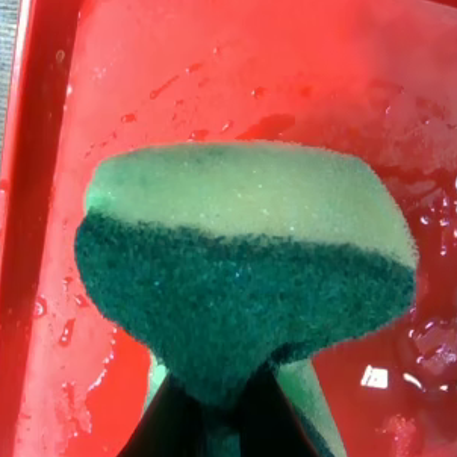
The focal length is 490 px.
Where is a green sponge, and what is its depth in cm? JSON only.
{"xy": [247, 254], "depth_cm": 7.1}
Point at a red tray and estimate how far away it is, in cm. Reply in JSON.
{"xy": [392, 46], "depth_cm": 16.1}
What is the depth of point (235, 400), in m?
0.077
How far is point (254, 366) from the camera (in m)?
0.076
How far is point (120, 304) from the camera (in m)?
0.077
